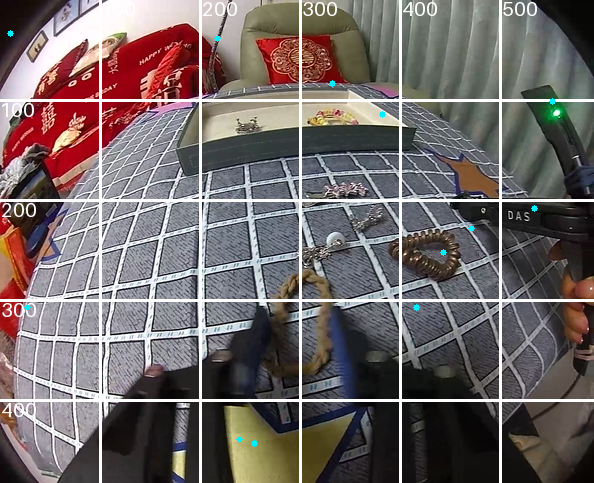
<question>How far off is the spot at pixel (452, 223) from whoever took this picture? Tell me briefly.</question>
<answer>Around 182mm.</answer>
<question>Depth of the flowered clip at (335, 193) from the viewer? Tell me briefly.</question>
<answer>It's about 191mm away.</answer>
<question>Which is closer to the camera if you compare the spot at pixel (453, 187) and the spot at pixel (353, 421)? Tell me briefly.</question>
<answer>Closer: the spot at pixel (353, 421)</answer>
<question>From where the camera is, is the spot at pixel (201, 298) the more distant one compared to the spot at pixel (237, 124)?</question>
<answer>No.</answer>
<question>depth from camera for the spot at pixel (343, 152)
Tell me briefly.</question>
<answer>It's 247mm away.</answer>
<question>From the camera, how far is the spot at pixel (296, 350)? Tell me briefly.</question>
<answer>The depth is 119mm.</answer>
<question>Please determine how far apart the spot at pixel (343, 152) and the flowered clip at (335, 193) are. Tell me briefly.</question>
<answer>It's about 90mm.</answer>
